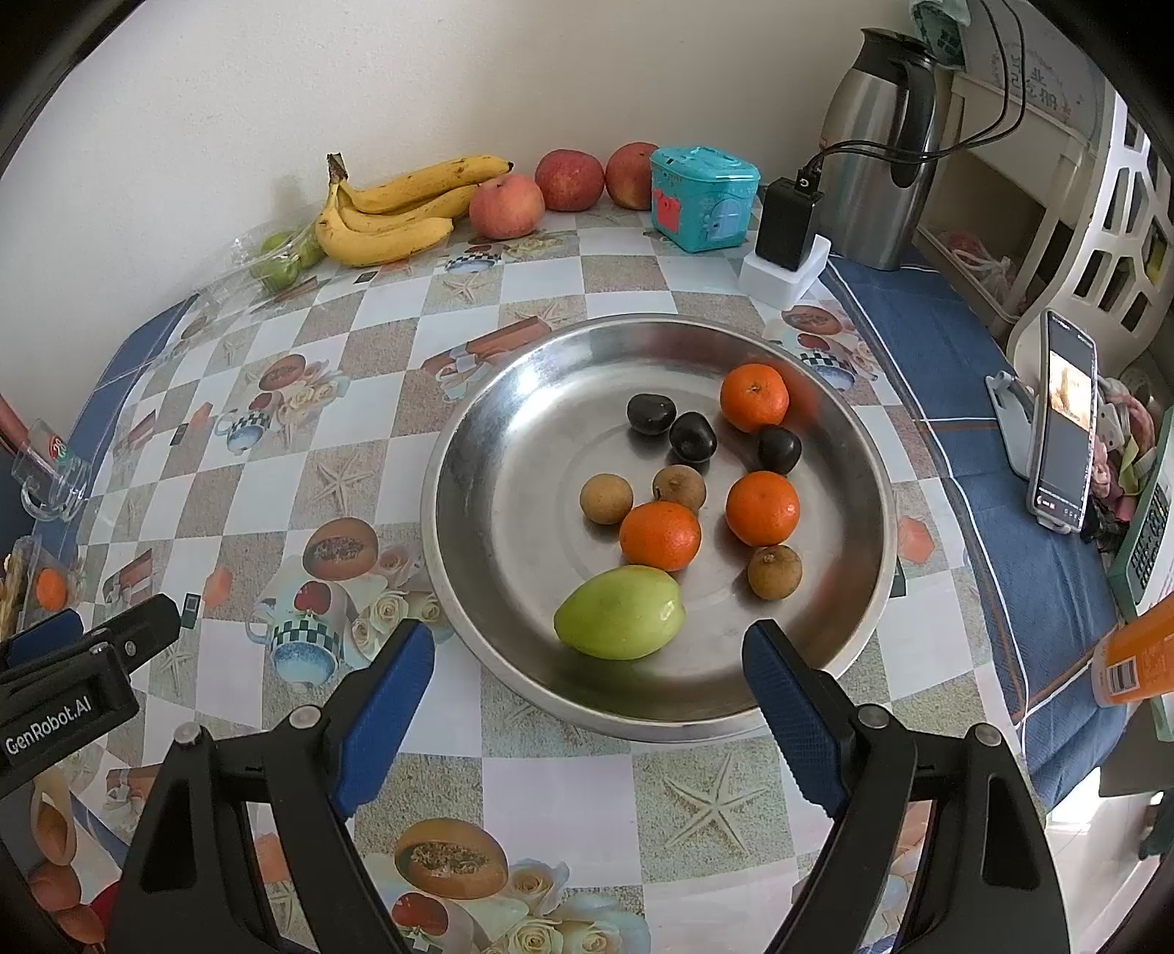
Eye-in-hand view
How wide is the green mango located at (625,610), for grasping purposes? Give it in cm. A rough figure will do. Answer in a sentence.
The true width of the green mango located at (625,610) is 4cm.
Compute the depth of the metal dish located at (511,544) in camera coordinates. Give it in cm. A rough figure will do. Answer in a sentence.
The estimated depth of the metal dish located at (511,544) from the camera is 23cm.
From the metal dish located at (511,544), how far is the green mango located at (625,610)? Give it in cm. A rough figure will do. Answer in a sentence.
From the metal dish located at (511,544) to the green mango located at (625,610) it is 8cm.
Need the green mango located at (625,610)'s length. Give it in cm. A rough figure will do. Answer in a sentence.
The maximum extent of the green mango located at (625,610) is roughly 5cm.
